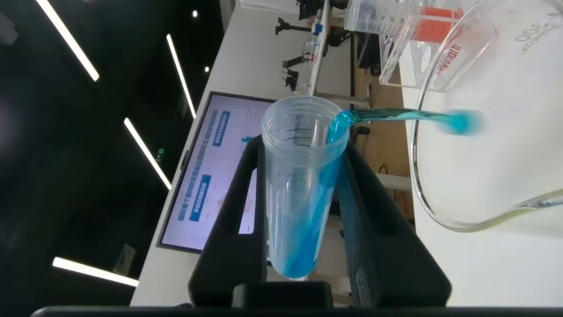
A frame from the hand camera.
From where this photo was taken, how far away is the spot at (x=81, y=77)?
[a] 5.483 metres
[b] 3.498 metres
b
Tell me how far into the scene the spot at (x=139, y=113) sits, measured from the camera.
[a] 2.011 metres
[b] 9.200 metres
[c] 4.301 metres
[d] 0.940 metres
c
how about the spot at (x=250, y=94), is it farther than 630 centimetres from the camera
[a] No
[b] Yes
a
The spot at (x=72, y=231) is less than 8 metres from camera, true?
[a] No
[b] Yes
b
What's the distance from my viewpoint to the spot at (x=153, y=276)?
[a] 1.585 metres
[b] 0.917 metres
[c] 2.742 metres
c
